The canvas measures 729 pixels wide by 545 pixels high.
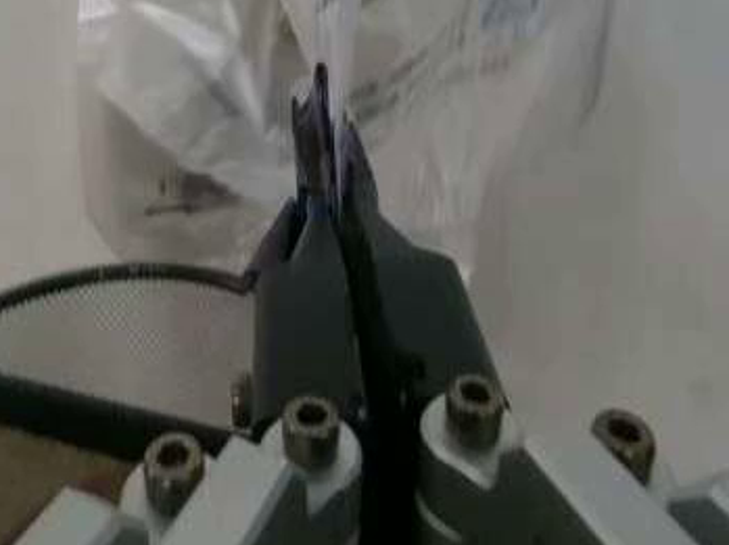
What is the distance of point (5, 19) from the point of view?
0.58 m

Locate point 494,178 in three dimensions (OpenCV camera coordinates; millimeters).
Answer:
(97, -54, 535)

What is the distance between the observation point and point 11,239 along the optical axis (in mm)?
643

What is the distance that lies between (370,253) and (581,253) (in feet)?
1.47

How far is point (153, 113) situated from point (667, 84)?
0.37 m

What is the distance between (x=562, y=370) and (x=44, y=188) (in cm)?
48.0

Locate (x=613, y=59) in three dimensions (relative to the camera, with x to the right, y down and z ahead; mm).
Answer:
(172, -112, 498)

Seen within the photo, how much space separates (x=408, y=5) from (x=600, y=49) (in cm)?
13.7

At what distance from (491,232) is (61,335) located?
0.43m

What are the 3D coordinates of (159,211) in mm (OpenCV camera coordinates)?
(-166, -37, 535)

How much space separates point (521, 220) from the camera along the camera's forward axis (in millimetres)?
542

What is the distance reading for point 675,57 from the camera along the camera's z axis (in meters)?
0.49

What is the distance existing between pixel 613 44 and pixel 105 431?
1.756 ft

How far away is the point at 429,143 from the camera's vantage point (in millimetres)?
494

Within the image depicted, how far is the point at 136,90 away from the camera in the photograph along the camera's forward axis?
1.636ft

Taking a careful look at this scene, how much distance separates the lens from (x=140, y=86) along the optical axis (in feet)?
1.64

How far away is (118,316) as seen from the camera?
0.64 metres

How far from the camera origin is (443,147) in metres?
0.49
